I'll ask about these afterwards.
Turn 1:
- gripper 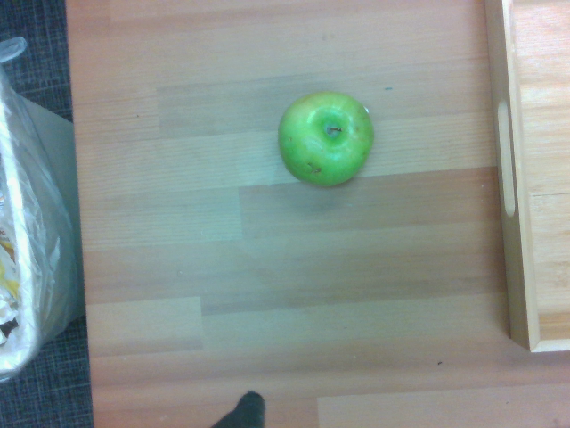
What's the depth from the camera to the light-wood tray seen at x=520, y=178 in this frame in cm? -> 37.4
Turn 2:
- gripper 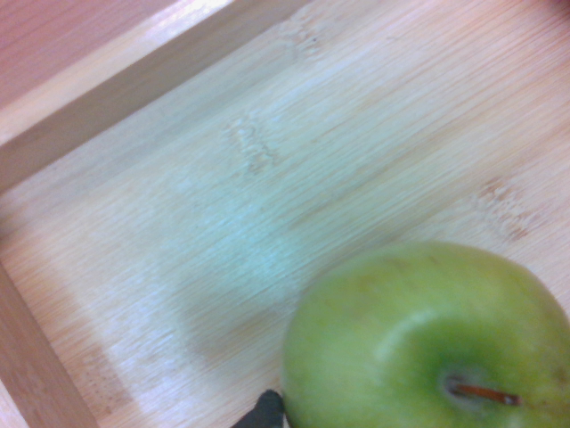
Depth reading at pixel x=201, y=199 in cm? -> 15.0
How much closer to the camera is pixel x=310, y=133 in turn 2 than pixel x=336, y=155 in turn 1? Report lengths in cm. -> 22.6
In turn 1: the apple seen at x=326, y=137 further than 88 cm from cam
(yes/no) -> No
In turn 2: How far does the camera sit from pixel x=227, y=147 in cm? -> 15.0
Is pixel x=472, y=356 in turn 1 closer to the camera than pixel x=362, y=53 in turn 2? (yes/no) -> No
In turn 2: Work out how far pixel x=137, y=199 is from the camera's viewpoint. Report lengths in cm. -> 15.0
